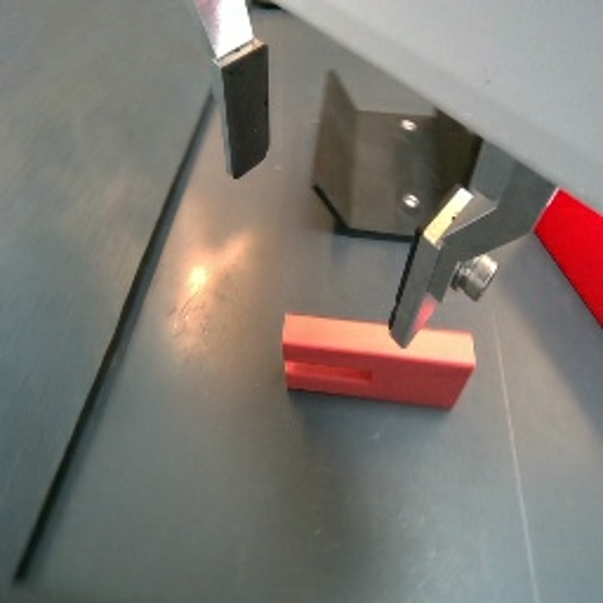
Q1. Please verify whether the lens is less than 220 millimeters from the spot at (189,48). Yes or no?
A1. no

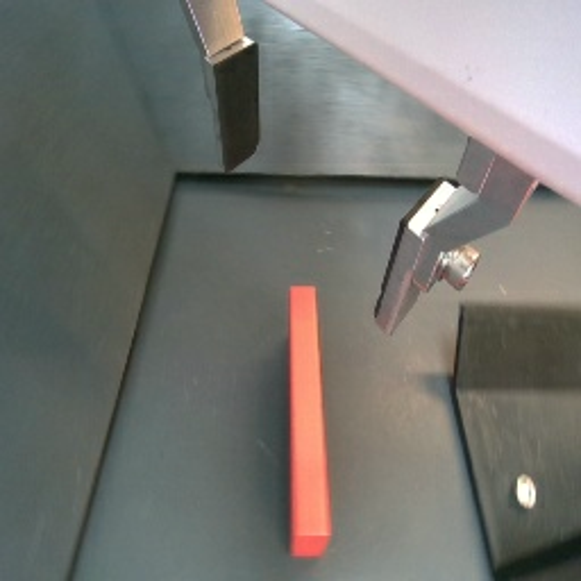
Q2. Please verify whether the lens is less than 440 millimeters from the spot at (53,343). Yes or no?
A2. yes

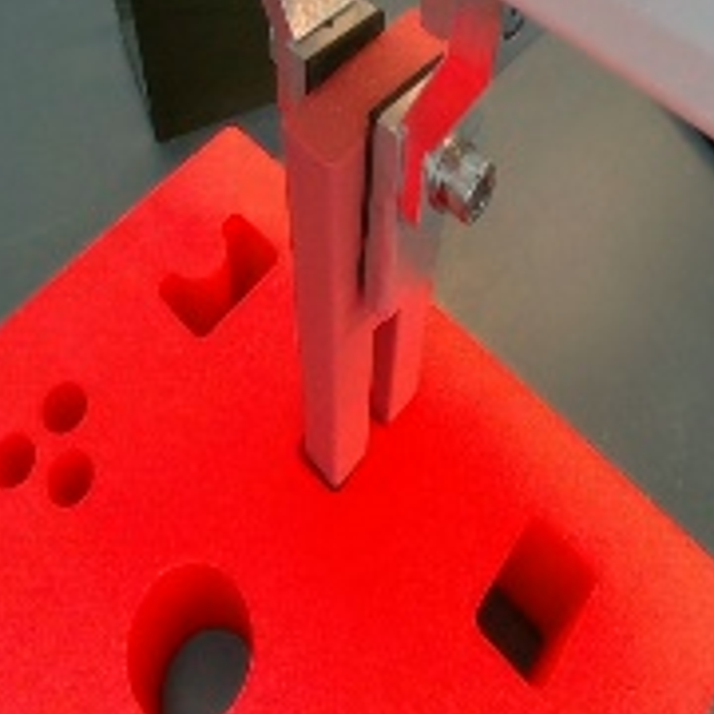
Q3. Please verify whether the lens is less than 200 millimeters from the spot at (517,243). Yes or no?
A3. no

